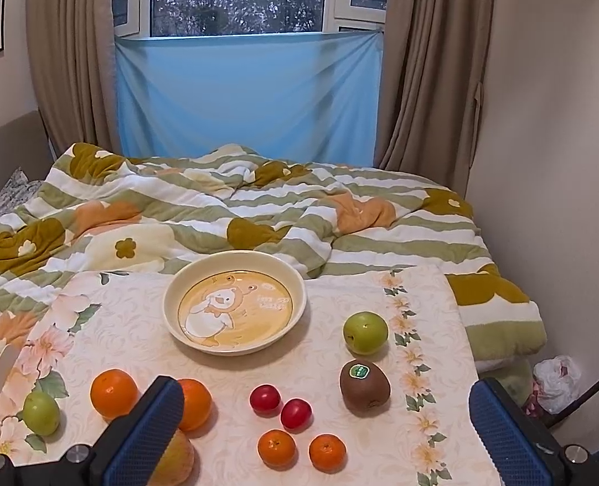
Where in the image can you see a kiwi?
(364, 386)

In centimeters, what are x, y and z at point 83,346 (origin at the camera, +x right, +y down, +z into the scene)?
(-31.4, 13.6, 40.1)

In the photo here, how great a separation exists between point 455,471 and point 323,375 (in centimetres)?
19.2

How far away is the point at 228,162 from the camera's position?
1354mm

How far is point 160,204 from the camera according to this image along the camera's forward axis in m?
1.062

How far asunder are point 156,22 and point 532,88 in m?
1.653

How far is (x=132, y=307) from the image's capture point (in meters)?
0.471

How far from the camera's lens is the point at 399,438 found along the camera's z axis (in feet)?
1.011

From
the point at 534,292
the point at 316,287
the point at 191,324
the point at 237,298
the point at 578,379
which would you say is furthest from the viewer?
the point at 534,292

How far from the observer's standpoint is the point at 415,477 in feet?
0.877

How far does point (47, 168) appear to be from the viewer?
140.9 cm

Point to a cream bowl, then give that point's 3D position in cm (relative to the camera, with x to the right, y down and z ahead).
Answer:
(234,308), at (-9.2, 9.1, 46.8)

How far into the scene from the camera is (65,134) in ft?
4.536

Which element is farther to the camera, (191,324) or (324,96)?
(324,96)

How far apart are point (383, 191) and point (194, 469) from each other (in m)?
1.105

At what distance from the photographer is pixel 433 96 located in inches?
52.80

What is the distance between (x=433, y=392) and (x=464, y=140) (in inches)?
51.34

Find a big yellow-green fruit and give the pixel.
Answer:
[172, 460]

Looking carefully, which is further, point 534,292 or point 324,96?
point 324,96

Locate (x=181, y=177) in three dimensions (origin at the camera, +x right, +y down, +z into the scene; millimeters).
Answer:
(-408, -232, 1115)

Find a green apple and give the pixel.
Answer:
(42, 412)
